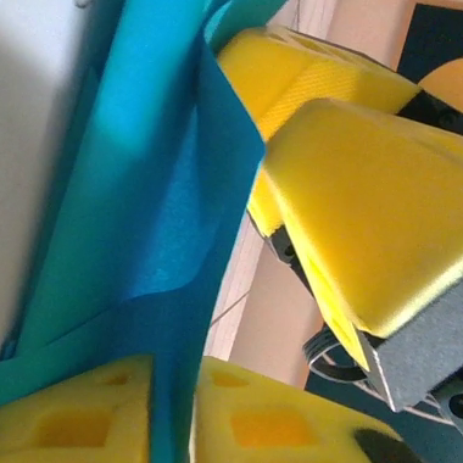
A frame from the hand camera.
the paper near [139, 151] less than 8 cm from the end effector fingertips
Yes

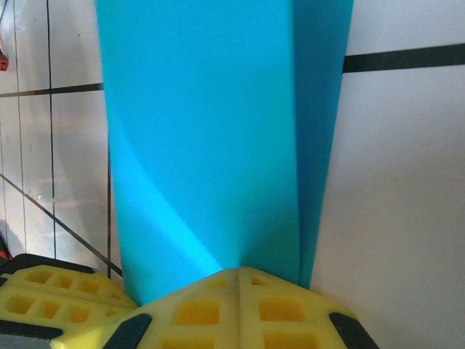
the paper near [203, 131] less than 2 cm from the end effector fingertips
No

